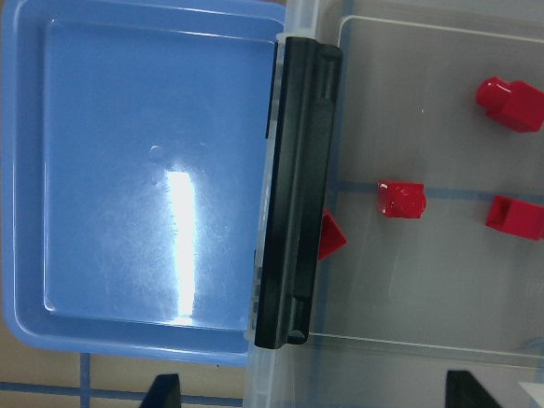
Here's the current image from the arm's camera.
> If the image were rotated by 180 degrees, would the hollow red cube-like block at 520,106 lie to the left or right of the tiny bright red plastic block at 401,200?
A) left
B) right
A) left
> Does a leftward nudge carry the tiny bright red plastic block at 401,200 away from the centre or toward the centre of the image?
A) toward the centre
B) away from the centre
A) toward the centre
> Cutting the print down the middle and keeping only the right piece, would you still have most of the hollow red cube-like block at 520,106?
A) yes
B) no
A) yes
